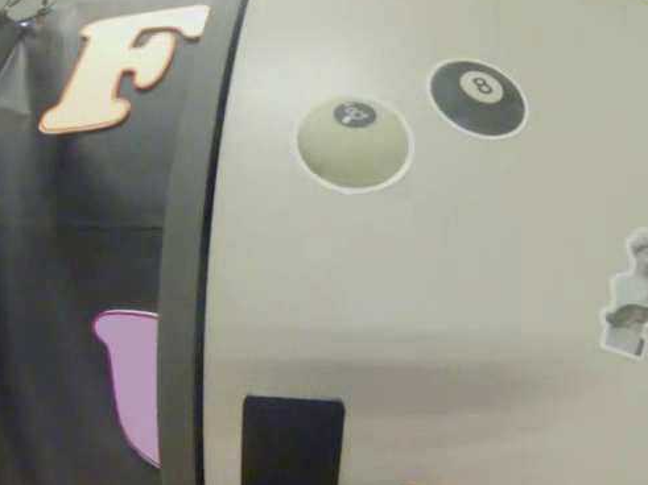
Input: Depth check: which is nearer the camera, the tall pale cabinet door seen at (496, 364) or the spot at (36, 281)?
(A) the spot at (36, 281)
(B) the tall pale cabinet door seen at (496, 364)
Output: B
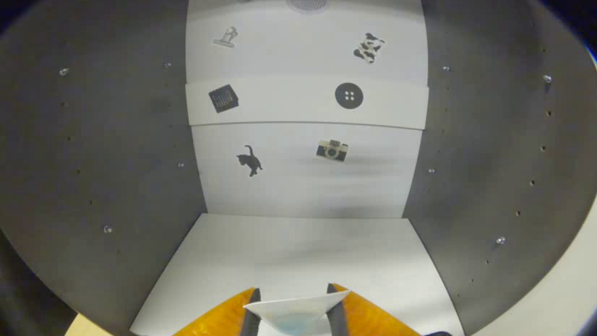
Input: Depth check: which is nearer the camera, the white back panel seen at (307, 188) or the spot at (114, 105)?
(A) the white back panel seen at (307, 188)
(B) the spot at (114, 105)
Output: B
